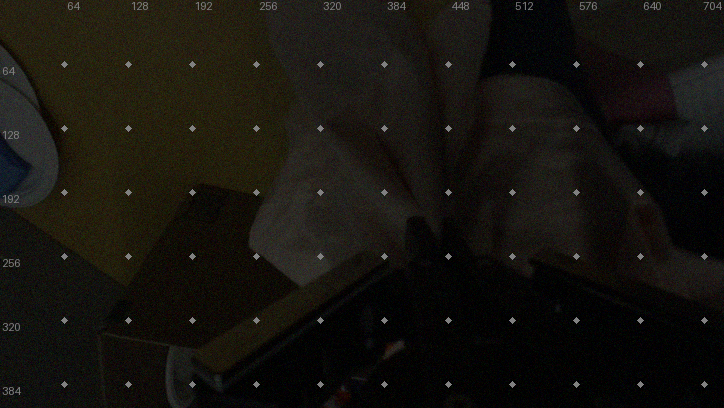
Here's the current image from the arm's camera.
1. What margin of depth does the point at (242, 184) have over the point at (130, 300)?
0.189 meters.
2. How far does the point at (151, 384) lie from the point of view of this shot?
0.547 meters.
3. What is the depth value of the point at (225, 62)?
0.502 meters.
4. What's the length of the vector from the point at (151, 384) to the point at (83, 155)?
0.318 meters.
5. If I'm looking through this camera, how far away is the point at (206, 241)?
0.500 meters.
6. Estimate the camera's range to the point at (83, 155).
0.567 meters.
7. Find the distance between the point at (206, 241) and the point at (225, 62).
0.215 meters.
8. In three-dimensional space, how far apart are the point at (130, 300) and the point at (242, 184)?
0.230 meters.
